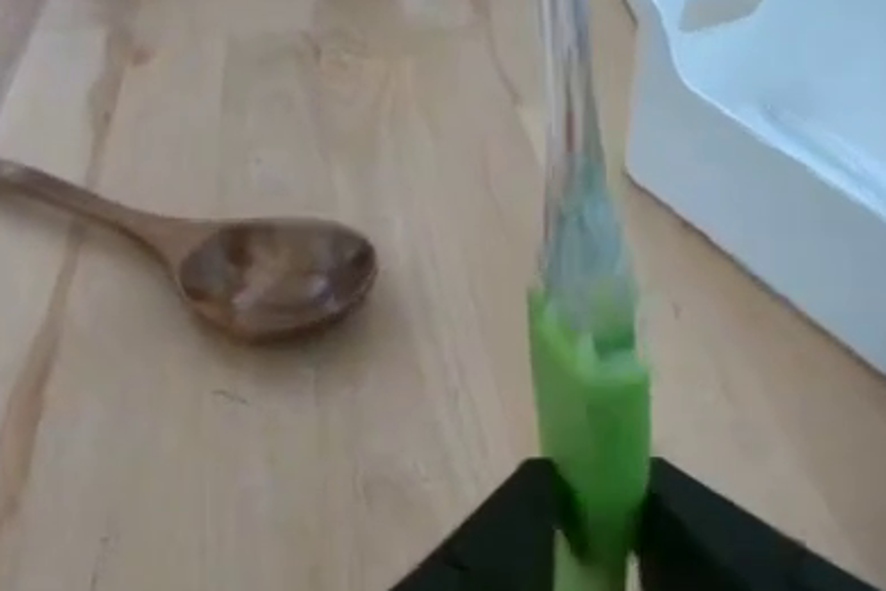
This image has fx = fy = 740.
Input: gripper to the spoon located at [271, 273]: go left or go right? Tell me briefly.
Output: Easy: left.
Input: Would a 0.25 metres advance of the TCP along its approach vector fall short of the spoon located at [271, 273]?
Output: no
